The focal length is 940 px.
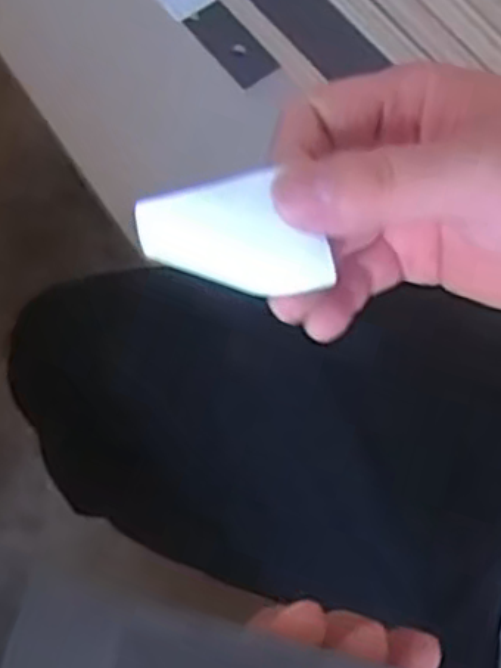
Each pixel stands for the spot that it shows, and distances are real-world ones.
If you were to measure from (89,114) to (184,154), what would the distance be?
0.086 metres

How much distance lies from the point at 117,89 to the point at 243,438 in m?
0.330

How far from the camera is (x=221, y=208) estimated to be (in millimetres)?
278

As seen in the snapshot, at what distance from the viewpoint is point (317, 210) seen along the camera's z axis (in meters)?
0.276

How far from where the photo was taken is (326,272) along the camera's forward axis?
0.295 metres

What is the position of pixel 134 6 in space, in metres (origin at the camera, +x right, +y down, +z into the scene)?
(-0.095, -0.270, 0.748)

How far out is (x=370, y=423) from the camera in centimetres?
51.4

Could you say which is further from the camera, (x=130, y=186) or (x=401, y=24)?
(x=130, y=186)

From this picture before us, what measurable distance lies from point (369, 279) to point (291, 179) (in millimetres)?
82

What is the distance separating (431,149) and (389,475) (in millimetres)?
263

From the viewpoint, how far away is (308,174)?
28.2 cm

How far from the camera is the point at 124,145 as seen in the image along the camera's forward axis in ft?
2.372

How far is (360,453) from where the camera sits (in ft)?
1.702

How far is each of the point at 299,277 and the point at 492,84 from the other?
87 millimetres

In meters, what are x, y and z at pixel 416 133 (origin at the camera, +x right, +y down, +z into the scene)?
(0.054, -0.066, 0.304)

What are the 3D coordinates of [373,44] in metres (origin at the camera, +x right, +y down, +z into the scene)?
(0.093, -0.217, 0.690)

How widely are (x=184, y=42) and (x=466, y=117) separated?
49.4cm

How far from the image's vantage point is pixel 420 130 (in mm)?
301

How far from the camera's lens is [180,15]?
2.449 feet
